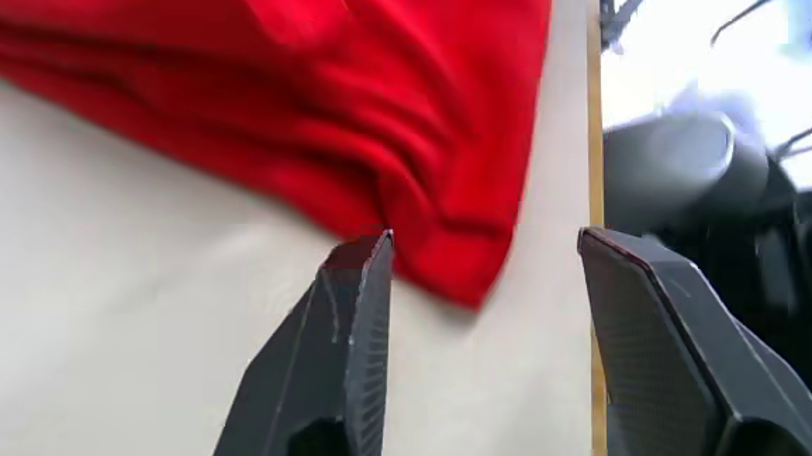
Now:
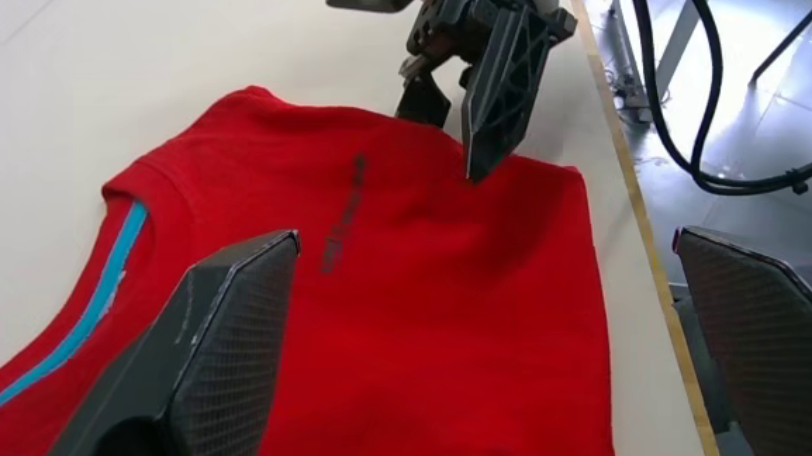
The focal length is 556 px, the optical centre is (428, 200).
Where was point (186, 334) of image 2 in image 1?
on the gripper
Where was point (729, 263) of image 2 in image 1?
on the gripper
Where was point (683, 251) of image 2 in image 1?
on the gripper
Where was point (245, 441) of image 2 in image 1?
on the gripper
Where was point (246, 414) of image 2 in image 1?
on the gripper
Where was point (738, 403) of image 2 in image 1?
on the gripper
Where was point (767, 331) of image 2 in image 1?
on the gripper
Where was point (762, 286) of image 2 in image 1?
on the gripper
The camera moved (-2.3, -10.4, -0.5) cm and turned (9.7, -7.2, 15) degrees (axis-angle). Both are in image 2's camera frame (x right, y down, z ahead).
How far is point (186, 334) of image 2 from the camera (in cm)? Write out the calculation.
Match in image 1: it moves with the camera, so can't triangulate
Depth by eye ≈ 6.4 cm
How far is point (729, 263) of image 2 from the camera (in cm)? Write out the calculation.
Match in image 1: it moves with the camera, so can't triangulate
Depth by eye ≈ 8.5 cm
